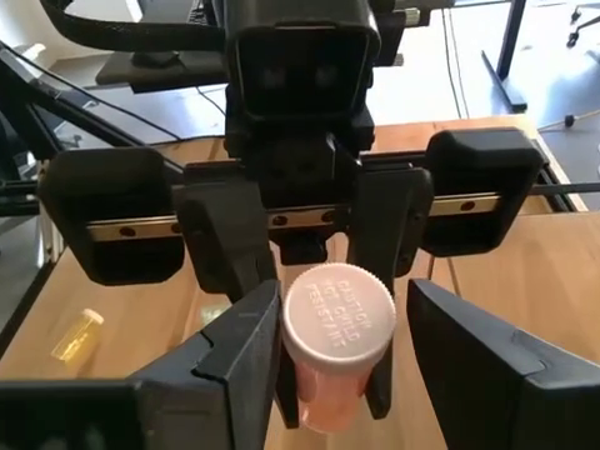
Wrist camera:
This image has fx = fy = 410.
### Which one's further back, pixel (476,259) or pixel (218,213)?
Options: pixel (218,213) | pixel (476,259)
pixel (476,259)

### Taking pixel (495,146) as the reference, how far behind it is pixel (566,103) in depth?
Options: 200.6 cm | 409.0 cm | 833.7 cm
200.6 cm

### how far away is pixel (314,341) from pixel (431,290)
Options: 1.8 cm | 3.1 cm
3.1 cm

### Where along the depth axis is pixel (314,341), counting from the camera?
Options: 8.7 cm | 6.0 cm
8.7 cm

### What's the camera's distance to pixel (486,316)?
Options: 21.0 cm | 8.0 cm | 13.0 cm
8.0 cm

